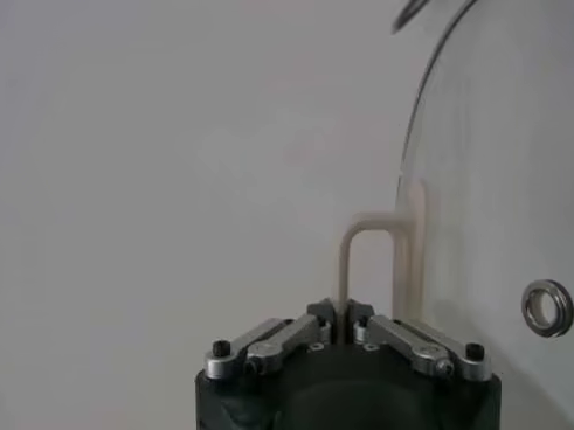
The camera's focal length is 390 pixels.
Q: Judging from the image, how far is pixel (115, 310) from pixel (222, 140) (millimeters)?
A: Pixel (222, 140) lies at a distance from pixel (115, 310) of about 270 mm.
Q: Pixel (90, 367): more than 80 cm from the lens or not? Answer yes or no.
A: no
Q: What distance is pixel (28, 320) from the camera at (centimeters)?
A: In camera coordinates, pixel (28, 320) has a depth of 53.9 cm.
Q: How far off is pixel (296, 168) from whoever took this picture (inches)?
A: The distance from the camera to pixel (296, 168) is 20.3 in.
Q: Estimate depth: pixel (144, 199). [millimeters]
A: The camera sees pixel (144, 199) at a depth of 524 mm.
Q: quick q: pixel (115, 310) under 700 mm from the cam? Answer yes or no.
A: yes
